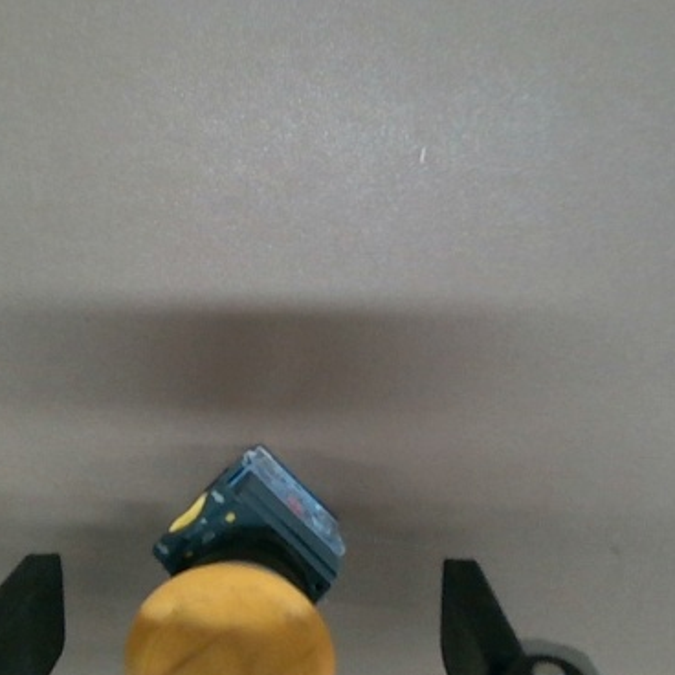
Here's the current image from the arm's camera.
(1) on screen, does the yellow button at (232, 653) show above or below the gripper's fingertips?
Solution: In the picture, the yellow button at (232, 653) is below the gripper's fingertips.
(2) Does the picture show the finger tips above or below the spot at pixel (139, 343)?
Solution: In the picture, the finger tips are below the spot at pixel (139, 343).
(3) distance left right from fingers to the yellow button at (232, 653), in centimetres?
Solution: Best guess: 0.3 cm left.
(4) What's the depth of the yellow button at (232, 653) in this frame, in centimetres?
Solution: Around 12.6 cm.
